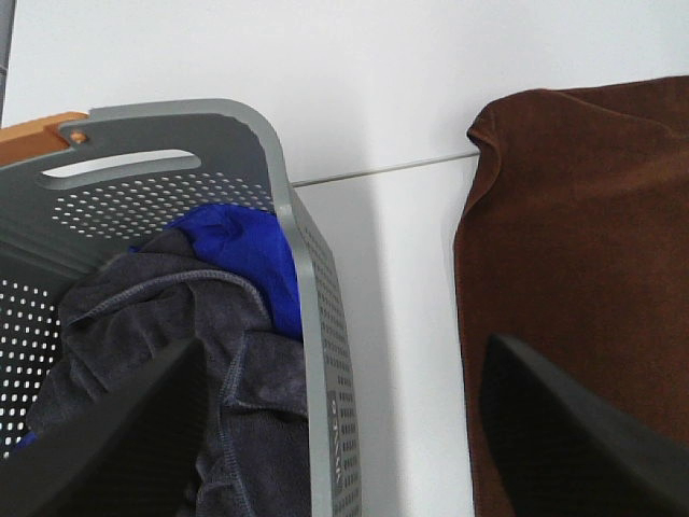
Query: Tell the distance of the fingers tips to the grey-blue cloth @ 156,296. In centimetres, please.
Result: 33.0 cm
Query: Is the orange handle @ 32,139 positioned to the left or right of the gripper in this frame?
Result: left
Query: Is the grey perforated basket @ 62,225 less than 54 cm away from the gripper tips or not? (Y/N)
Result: Y
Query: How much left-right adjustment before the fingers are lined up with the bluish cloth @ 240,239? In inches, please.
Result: left by 3.0 in
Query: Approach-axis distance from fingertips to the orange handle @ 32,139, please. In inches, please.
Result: 9.5 in
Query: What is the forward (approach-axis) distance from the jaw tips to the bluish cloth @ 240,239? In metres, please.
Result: 0.294 m
